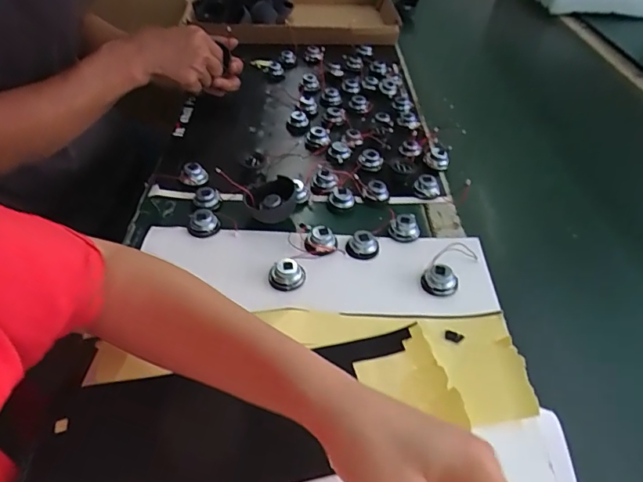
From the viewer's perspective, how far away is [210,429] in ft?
1.324

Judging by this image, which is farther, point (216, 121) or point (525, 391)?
point (216, 121)

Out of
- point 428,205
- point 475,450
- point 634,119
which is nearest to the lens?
point 475,450

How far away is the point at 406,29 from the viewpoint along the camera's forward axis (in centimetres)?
127.9

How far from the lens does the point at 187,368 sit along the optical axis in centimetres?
32.4

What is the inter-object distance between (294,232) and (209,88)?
0.315 m

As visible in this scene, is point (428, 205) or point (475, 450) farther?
point (428, 205)

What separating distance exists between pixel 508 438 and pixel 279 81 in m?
0.688

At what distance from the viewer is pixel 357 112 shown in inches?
29.70

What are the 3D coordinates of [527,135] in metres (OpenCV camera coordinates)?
(0.401, -0.205, 0.901)

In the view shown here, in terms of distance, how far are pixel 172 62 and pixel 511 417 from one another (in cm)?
57.1

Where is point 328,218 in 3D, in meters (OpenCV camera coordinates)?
(0.008, -0.027, 0.555)

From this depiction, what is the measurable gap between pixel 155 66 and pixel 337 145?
0.264 meters

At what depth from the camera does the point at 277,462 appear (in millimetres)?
397

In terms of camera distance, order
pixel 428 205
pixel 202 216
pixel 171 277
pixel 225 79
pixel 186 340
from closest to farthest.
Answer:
pixel 186 340
pixel 171 277
pixel 202 216
pixel 428 205
pixel 225 79

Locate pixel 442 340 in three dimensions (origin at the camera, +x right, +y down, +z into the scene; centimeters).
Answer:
(11.2, 9.2, 42.6)

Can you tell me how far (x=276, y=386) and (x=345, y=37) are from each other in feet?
2.739

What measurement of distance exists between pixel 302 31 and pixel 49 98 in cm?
56.9

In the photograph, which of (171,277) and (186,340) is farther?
(171,277)

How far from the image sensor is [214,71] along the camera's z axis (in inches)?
26.64

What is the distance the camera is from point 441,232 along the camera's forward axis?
541mm

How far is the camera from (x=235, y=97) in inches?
30.03

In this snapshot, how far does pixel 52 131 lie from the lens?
547 millimetres
